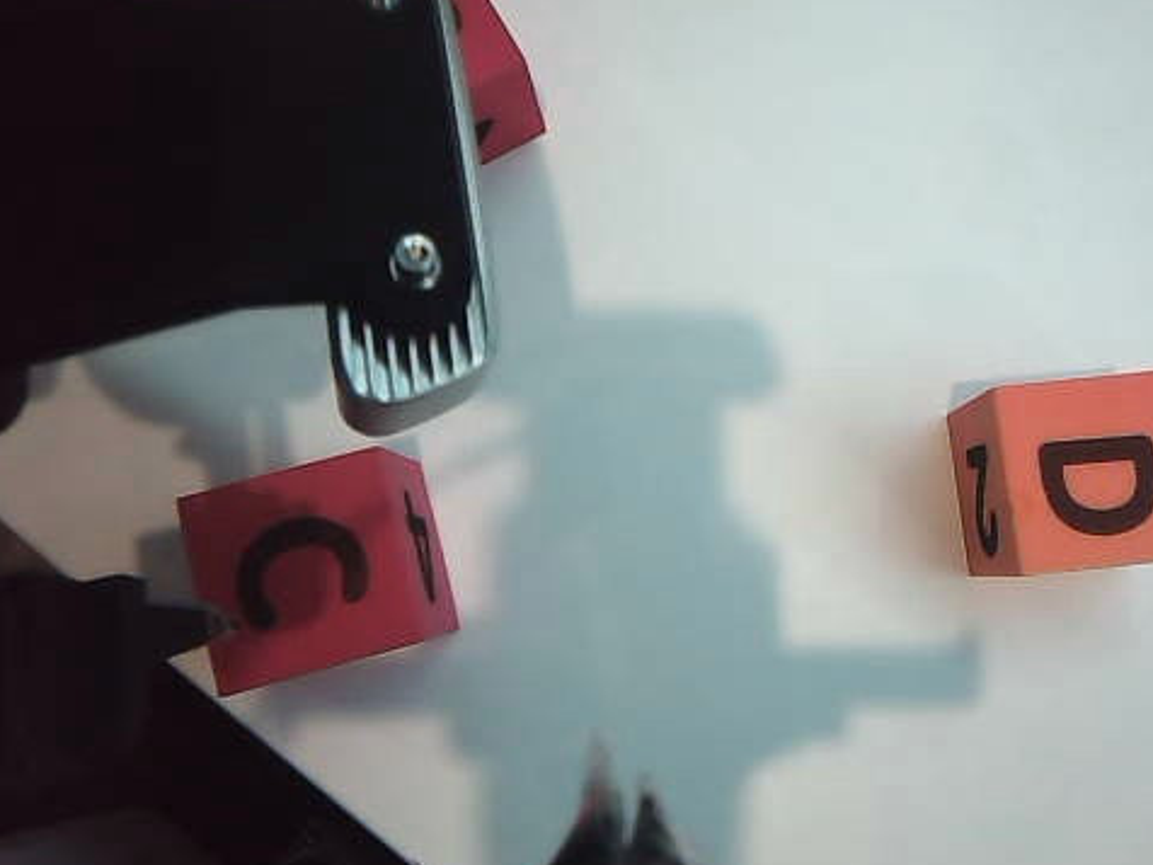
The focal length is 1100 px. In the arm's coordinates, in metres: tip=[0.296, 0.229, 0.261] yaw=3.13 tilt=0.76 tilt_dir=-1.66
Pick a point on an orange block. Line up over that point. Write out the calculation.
Orange block: at (1079, 471)
Spot straight below the gripper: (652, 680)
Error right in the picture ≈ 0.111 m
Error up in the picture ≈ 0.057 m
Picture right, in the arm's axes = (cos(yaw), sin(yaw)) = (cos(3.13), sin(3.13)) = (-1.000, 0.012)
Picture up, in the arm's axes = (-sin(yaw), cos(yaw)) = (-0.012, -1.000)
Move = error right * picture right + error up * picture up = 0.111 * (-1.000, 0.012) + 0.057 * (-0.012, -1.000) = (-0.112, -0.056) m
Target = tip + move = (0.296, 0.229) + (-0.112, -0.056) = (0.184, 0.173) m
Length of the move = sqrt((-0.112)^2 + (-0.056)^2) = 0.125 m
Lined up already (within 0.02 m)? 0.125 >= 0.02, so no
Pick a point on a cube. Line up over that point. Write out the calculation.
Cube: at (318, 556)
Spot straight below the gripper: (652, 680)
Error right in the picture ≈ -0.083 m
Error up in the picture ≈ 0.032 m
Picture right, in the arm's axes = (cos(yaw), sin(yaw)) = (cos(3.13), sin(3.13)) = (-1.000, 0.012)
Picture up, in the arm's axes = (-sin(yaw), cos(yaw)) = (-0.012, -1.000)
Move = error right * picture right + error up * picture up = -0.083 * (-1.000, 0.012) + 0.032 * (-0.012, -1.000) = (0.083, -0.033) m
Target = tip + move = (0.296, 0.229) + (0.083, -0.033) = (0.379, 0.196) m
Length of the move = sqrt(0.083^2 + (-0.033)^2) = 0.089 m
Lined up already (within 0.02 m)? 0.089 >= 0.02, so no
